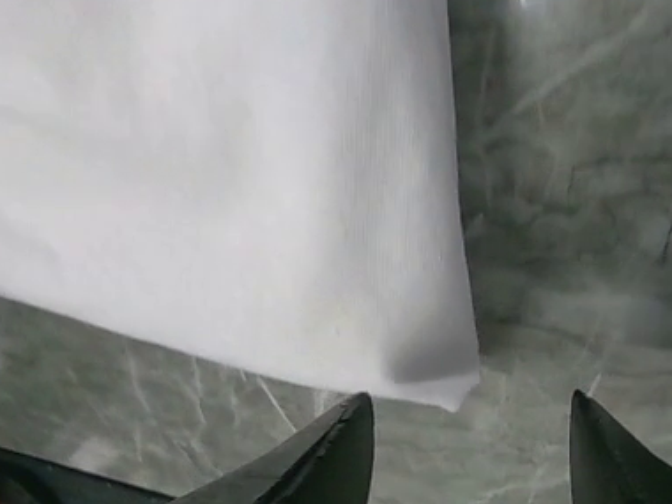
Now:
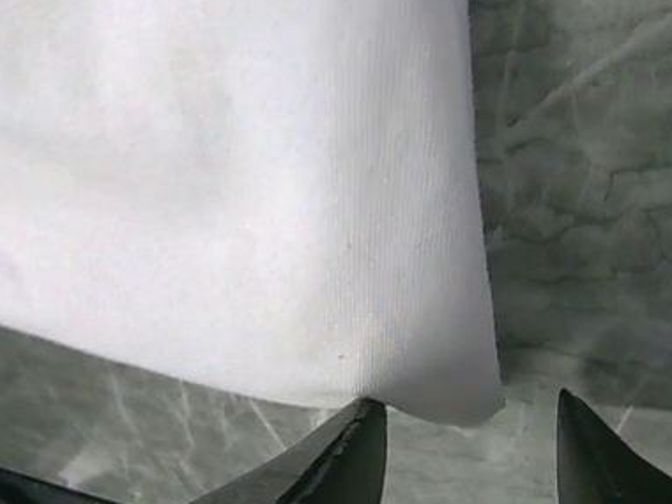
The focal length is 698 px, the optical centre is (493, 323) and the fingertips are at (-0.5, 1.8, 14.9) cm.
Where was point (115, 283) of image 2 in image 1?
[141, 267]
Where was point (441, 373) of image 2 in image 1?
[426, 348]
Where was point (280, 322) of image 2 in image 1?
[285, 302]
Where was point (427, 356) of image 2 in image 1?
[412, 332]
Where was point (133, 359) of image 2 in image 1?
[151, 337]
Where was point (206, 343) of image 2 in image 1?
[219, 322]
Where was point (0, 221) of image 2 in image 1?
[42, 212]
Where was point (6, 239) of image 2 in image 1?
[45, 227]
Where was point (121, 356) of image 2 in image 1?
[140, 334]
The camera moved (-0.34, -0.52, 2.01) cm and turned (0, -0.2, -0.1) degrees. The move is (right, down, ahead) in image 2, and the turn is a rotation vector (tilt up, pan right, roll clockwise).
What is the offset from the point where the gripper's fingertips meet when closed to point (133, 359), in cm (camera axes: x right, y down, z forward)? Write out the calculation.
Match in image 1: (151, 337)
Lens distortion: small
Corrected for the turn = (151, 337) rotated by (0, 0.2, 0.1) degrees = (154, 336)
Shift in y = 336 - 359 = -23 px
Pixels from centre = 336 - 323 = 13 px
Depth = (focal length * move down - pixels from centre * move ahead) / shift = (698 * (-0.52) - 13 * 2.01) / (-23) = (-362.96 - 26.13) / (-23) = -389.09 / (-23) = 16.9 cm
Right of the camera = (x - centre x) * depth / focal length = (133 - 493) * 16.9 / 698 = -8.7 cm
Down from the camera = (y - centre y) * depth / focal length = (359 - 323) * 16.9 / 698 = 0.9 cm
Offset = (right, down, depth) - fingertips = (-8.7, 0.9, 16.9) - (-0.5, 1.8, 14.9) = (-8.2, -0.9, 2.0) cm
Between the fingers? no
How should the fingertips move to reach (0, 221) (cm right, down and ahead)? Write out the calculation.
Match in image 1: (42, 212)
Lens distortion: small
Corrected for the turn = (42, 212) rotated by (0, 0.2, 0.1) degrees = (46, 211)
Shift in x = 46 - 0 = 46 px
Pixels from centre = 46 - 493 = -447 px
Depth = (focal length * move right - pixels from centre * move ahead) / shift = (698 * (-0.34) - (-447) * 2.01) / 46 = (-237.32 - (-898.47)) / 46 = 661.15 / 46 = 14.4 cm
Right of the camera = (x - centre x) * depth / focal length = (0 - 493) * 14.4 / 698 = -10.2 cm
Down from the camera = (y - centre y) * depth / focal length = (221 - 323) * 14.4 / 698 = -2.1 cm
Offset = (right, down, depth) - fingertips = (-10.2, -2.1, 14.4) - (-0.5, 1.8, 14.9) = (-9.7, -3.9, -0.5) cm
Between the fingers? no
